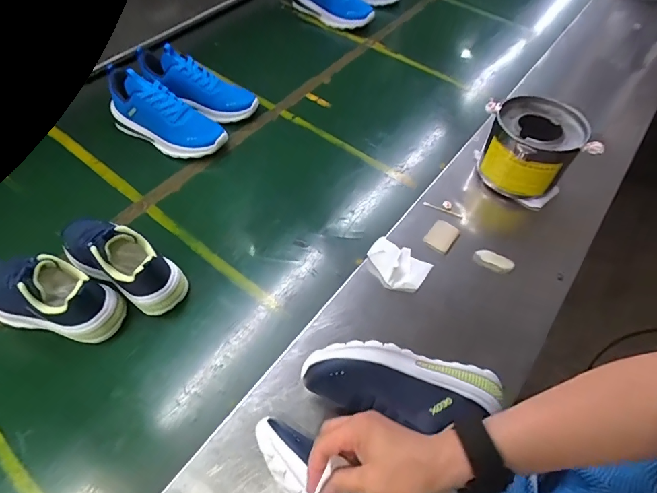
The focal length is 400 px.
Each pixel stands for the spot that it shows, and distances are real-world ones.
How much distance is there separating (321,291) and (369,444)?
0.31 meters

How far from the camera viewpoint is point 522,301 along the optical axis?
1.909ft

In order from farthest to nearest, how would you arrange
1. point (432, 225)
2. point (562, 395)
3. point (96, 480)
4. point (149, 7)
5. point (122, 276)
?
point (149, 7), point (432, 225), point (122, 276), point (96, 480), point (562, 395)

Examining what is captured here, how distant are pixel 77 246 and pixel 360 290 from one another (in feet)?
1.38

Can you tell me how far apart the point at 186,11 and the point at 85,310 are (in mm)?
895

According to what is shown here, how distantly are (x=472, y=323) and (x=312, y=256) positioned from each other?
0.26 metres

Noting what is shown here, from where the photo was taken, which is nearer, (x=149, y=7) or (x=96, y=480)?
(x=96, y=480)

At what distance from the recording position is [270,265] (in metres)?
0.62

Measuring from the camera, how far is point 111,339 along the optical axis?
1.829ft

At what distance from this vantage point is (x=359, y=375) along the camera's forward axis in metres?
0.43

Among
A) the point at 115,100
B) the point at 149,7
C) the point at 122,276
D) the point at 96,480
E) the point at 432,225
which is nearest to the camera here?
the point at 96,480

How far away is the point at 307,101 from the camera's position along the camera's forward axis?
0.89m

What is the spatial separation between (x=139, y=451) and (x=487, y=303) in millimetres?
503

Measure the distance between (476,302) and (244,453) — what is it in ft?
1.24

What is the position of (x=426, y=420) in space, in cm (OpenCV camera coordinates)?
(10.0, 17.8, 40.7)

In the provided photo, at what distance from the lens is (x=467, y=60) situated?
112.5 cm

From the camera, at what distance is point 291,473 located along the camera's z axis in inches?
14.57

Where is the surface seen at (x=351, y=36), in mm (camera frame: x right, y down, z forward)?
(58, -538, 1016)

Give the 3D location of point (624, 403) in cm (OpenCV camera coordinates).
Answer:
(21.1, 11.2, 28.3)

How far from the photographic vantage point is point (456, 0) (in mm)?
1147

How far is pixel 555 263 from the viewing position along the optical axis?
61.0 centimetres

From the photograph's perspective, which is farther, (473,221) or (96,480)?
(473,221)

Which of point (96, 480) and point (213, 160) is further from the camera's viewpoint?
point (213, 160)
